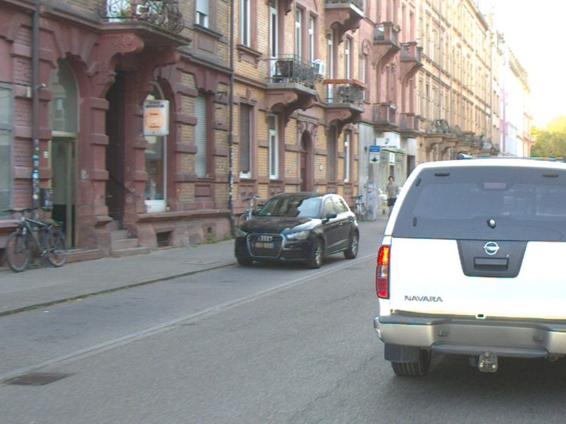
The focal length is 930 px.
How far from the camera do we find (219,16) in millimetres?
25470

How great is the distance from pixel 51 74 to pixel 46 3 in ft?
4.05

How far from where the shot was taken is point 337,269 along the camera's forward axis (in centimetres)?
1803

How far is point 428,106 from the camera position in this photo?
57.0 meters

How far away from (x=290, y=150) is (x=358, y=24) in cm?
781

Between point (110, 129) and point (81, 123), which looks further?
point (110, 129)

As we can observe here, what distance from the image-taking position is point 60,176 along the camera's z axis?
19.8m

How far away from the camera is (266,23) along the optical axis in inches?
1143

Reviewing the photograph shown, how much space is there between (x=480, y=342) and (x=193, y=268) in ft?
37.3

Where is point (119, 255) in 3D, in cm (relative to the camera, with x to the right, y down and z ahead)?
(-333, 85, 1968)

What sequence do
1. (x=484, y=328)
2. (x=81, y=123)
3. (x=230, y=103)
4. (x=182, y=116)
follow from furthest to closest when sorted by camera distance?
(x=230, y=103) → (x=182, y=116) → (x=81, y=123) → (x=484, y=328)

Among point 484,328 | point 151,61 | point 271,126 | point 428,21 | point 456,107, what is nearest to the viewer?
point 484,328

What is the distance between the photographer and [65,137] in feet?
63.3

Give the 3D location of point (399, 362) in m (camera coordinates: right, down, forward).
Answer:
(0.91, 1.12, 7.20)

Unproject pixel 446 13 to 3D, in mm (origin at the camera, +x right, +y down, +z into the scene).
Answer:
(11353, -13289, 64068)

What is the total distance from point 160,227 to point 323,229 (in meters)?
4.99

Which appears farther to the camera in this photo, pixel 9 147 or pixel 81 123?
pixel 81 123

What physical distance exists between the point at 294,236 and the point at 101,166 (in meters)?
4.36

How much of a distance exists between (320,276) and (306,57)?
17.6 m

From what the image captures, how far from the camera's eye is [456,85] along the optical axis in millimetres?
68071

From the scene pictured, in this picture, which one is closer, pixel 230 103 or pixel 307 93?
pixel 230 103

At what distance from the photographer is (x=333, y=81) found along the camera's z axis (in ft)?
115

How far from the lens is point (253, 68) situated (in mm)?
28086
